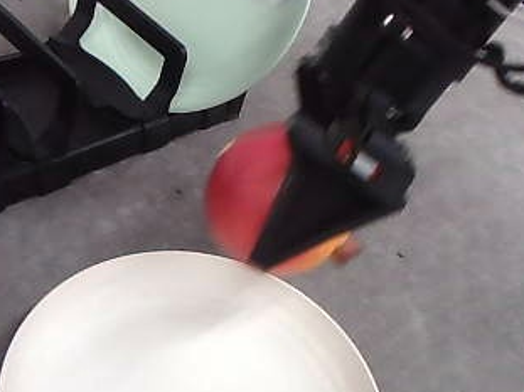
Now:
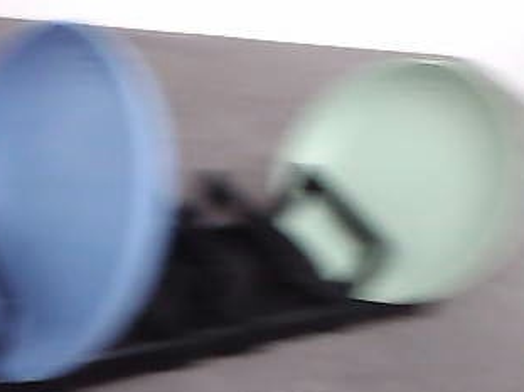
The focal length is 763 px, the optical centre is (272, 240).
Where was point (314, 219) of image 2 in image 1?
[112, 33]
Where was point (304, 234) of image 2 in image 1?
[105, 50]
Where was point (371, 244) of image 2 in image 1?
[168, 53]
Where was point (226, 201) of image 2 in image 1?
[8, 28]
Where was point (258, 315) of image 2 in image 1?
[64, 147]
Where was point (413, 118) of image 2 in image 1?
out of view
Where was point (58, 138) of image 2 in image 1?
out of view
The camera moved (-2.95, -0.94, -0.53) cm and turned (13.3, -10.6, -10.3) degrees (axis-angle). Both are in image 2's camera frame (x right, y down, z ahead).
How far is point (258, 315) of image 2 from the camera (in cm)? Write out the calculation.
Match in image 1: (64, 147)
Lens distortion: small
With the camera's turn undone = (64, 147) rotated by (-13.3, 10.6, 10.3) degrees = (214, 303)
Disparity in x = 214 - 258 = -44 px
Pixels from centre = 214 - 272 = -58 px
Depth = (focal length · move right - pixels from centre · move ahead) / disparity = (763 · (-2.95) - (-58) · (-0.53)) / (-44) = (-2250.85 - 30.74) / (-44) = -2281.59 / (-44) = 51.9 cm
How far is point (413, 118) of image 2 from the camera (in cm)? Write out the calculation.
Match in image 1: out of view, so can't triangulate
Depth ≈ 62.6 cm
